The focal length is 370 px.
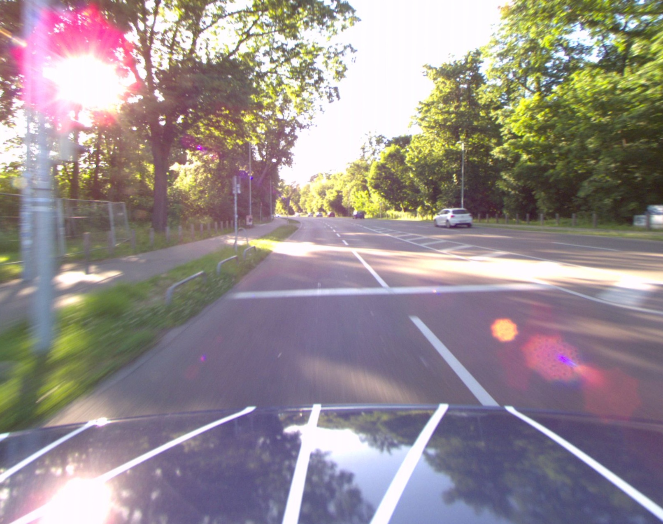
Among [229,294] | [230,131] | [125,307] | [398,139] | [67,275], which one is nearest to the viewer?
[125,307]

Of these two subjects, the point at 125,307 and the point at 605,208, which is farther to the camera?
the point at 605,208

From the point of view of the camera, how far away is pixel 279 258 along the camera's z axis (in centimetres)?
1384

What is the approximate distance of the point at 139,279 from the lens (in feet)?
30.1

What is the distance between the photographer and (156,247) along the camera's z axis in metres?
16.6

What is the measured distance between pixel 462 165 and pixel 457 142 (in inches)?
110

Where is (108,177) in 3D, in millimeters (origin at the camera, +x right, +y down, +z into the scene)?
(-18290, -6893, 29356)

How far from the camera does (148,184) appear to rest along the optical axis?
37222 mm

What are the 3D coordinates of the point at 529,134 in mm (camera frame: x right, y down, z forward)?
(16509, -10713, 30988)

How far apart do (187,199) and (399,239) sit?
19.5 metres

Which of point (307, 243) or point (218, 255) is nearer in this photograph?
point (218, 255)

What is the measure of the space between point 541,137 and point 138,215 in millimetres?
34297

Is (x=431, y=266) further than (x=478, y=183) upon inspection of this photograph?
No

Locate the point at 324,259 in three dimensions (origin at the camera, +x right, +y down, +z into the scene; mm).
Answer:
(-279, -113, 12941)

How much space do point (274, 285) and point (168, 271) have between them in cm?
280

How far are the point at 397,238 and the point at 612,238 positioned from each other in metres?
9.31

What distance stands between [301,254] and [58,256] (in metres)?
8.58

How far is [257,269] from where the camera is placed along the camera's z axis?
1138 cm

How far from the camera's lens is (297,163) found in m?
59.9

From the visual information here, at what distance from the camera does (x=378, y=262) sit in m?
11.8

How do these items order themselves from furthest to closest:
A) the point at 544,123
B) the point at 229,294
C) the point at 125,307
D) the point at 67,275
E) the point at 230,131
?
1. the point at 544,123
2. the point at 230,131
3. the point at 67,275
4. the point at 229,294
5. the point at 125,307

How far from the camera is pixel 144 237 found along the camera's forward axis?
17.9 m

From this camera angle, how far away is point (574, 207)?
31.5m
